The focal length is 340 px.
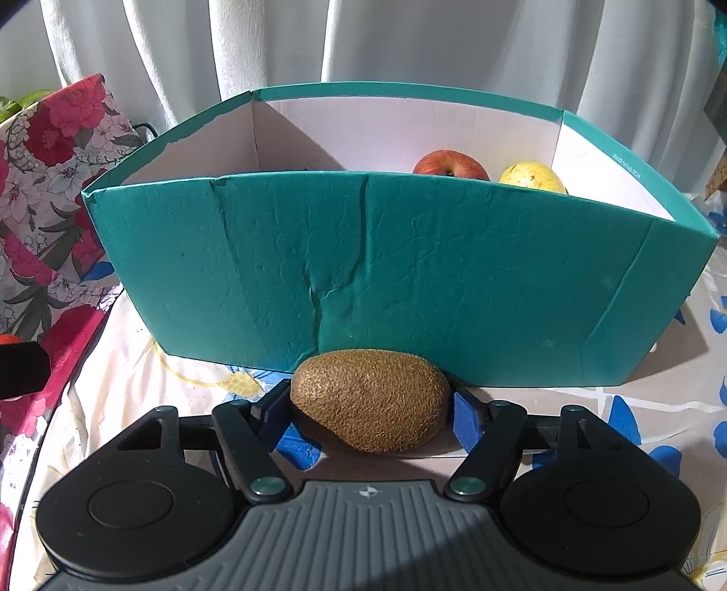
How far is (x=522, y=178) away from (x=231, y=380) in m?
0.253

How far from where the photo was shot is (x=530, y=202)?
0.091 meters

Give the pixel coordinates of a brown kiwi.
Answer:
[370,400]

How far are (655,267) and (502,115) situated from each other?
20.4 centimetres

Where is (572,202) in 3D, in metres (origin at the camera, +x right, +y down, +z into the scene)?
(0.064, -0.032, 0.088)

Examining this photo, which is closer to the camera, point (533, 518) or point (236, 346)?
point (533, 518)

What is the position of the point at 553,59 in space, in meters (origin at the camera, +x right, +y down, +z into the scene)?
(0.235, -0.313, 0.296)

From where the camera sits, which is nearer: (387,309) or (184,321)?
(387,309)

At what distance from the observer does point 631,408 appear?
0.149 metres

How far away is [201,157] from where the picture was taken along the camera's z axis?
19.9 cm

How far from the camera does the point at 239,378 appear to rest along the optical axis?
0.553ft

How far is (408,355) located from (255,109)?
0.257 meters

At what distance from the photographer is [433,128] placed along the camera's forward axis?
0.259 meters

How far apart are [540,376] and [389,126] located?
22.9cm

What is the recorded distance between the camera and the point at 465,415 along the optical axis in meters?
0.103

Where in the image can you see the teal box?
(409,273)

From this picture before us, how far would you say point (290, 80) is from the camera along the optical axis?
1.094ft

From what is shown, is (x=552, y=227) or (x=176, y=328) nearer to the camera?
(x=552, y=227)

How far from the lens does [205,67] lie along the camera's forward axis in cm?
33.4
